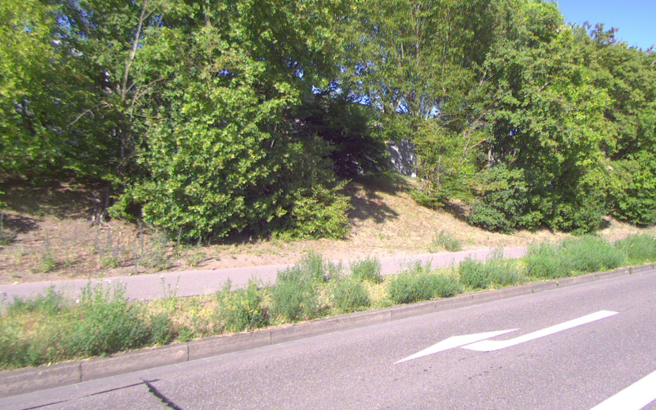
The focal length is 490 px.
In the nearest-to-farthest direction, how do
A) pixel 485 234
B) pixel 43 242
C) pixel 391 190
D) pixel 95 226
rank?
pixel 43 242
pixel 95 226
pixel 485 234
pixel 391 190

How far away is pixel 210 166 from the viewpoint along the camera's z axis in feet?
32.5

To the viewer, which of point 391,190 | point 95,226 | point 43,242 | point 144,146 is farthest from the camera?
point 391,190

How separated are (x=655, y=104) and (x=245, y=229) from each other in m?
30.5

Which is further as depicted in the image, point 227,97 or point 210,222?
point 210,222

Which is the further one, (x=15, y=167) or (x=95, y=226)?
(x=95, y=226)

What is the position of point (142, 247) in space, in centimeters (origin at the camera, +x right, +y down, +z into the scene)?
(-341, 75, 903)

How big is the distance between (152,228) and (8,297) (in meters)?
4.35

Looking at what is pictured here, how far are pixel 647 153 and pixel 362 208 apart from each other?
19561 millimetres

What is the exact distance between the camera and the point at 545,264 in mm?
9950

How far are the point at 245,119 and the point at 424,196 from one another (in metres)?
9.12

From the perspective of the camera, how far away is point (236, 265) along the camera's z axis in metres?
10.1

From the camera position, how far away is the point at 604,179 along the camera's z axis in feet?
69.1

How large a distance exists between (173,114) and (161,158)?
1.13 meters

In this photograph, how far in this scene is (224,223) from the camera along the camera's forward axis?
1098cm

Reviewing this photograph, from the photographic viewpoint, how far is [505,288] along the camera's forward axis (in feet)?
28.9

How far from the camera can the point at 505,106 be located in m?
17.2

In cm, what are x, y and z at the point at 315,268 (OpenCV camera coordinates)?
(-20, 102, 808)

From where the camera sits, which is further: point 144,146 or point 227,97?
point 144,146

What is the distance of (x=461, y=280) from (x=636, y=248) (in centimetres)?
799

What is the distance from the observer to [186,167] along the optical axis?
10949 mm

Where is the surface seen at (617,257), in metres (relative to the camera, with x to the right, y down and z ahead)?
(7.21, 1.27, 11.91)

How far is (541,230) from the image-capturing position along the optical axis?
19.9 metres
